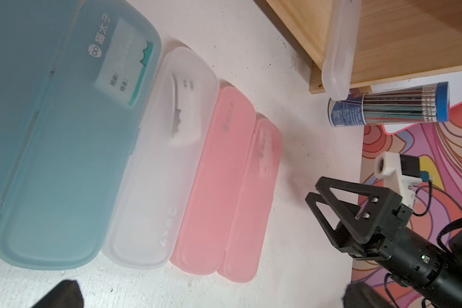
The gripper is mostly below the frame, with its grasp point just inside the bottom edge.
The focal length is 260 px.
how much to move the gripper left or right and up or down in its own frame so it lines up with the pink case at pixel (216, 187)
0.4cm left; 9.7cm down.
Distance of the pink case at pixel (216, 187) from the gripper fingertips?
22.7cm.
